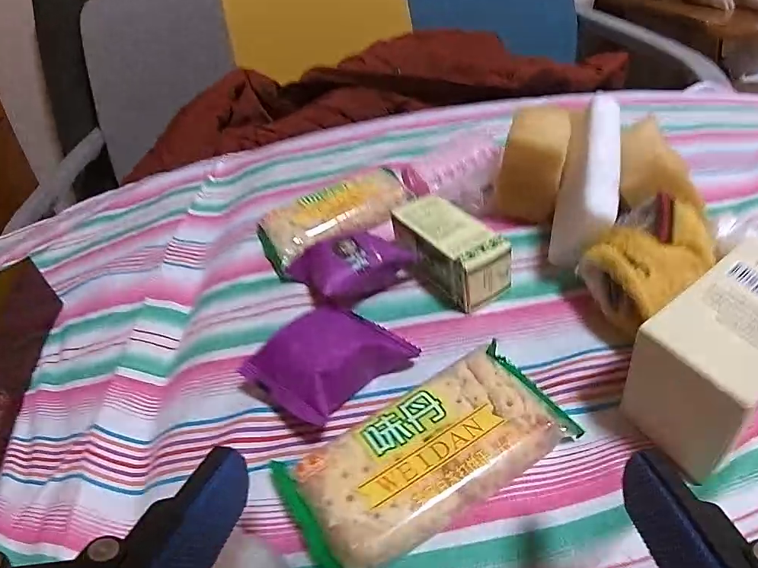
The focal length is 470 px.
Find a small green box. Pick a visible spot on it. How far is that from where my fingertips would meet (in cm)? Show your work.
Where the fingertips would meet: pixel (437, 444), depth ≈ 12.9 cm
Small green box: pixel (454, 254), depth ≈ 22.8 cm
Forward = object depth - fingertip depth = 22.8 - 12.9 = 9.9 cm
Right of the fingertips ≈ 0.9 cm
Down from the fingertips ≈ -6.6 cm
Total distance = sqrt(forward^2 + right^2 + down^2) = sqrt(9.9^2 + 0.9^2 + (-6.6)^2) = 11.9 cm
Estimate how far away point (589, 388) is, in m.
0.20
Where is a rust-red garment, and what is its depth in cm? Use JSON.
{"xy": [398, 87], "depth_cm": 53.6}
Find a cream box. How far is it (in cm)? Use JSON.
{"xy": [720, 347], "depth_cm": 14.3}
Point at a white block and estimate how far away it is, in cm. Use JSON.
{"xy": [586, 186], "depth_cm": 22.1}
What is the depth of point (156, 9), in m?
0.72
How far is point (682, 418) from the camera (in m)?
0.15
